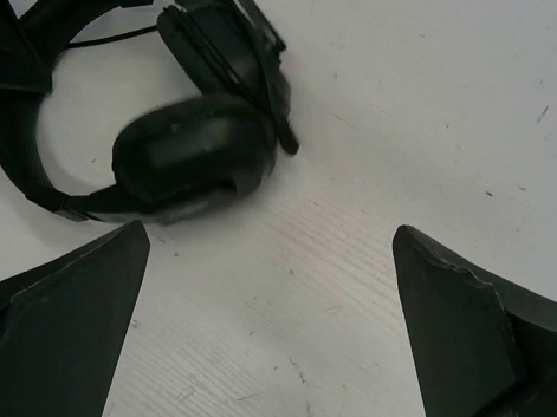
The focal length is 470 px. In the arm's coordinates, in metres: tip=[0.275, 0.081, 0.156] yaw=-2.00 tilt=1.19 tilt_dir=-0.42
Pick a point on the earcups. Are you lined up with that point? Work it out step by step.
Earcups: pixel (194, 148)
Spot straight below the gripper: (281, 278)
Gap right in the image ≈ -0.041 m
Gap up in the image ≈ 0.055 m
Image right, in the arm's axes = (cos(yaw), sin(yaw)) = (cos(-2.00), sin(-2.00)) = (-0.416, -0.909)
Image up, in the arm's axes = (-sin(yaw), cos(yaw)) = (0.909, -0.416)
Move = gap right × image right + gap up × image up = -0.041 × (-0.416, -0.909) + 0.055 × (0.909, -0.416) = (0.067, 0.014) m
Goal = tip + move = (0.275, 0.081) + (0.067, 0.014) = (0.342, 0.095) m
Distance to move = √(0.067² + 0.014²) = 0.068 m
Lined up (within 0.02 m)? 0.068 ≥ 0.02, so no
